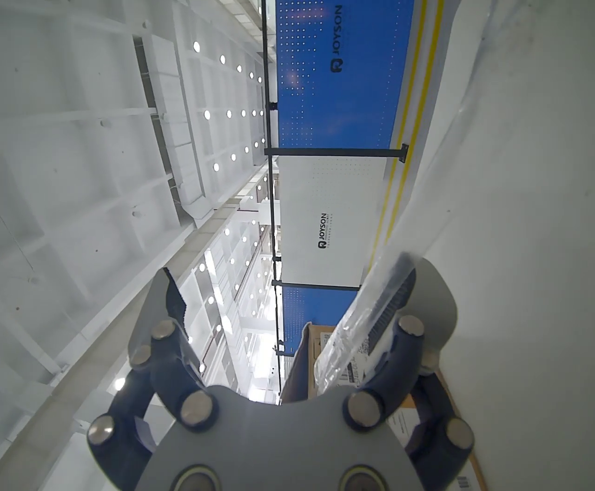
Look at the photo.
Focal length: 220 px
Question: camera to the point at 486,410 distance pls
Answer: 184 mm

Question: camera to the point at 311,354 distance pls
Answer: 259 mm

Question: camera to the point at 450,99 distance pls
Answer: 244 mm

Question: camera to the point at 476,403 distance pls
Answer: 198 mm

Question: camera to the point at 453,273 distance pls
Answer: 246 mm

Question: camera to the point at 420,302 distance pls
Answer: 76 mm

